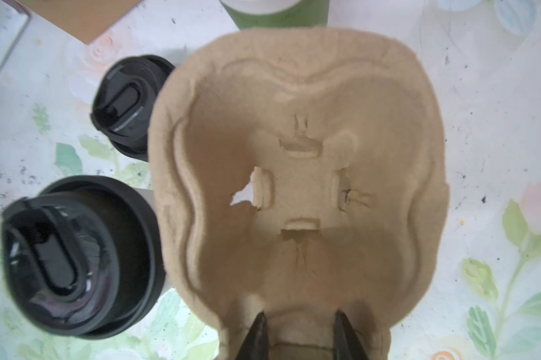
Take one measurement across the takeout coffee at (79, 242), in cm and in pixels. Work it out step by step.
Physical size ≈ 8.8 cm
Opposite edges: (69, 177), (94, 339)
Size in pixels = √((94 − 69)² + (339 − 177)²) = 164 px
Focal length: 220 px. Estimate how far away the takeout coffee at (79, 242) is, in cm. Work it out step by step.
Distance from the camera = focal length × physical size ÷ size in pixels = 220 × 8.8 ÷ 164 = 11.8 cm
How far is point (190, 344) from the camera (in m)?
0.240
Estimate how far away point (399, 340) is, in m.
0.212
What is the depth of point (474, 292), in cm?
20.2
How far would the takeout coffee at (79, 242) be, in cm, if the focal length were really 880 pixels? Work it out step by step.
Distance from the camera = focal length × physical size ÷ size in pixels = 880 × 8.8 ÷ 164 = 47.2 cm
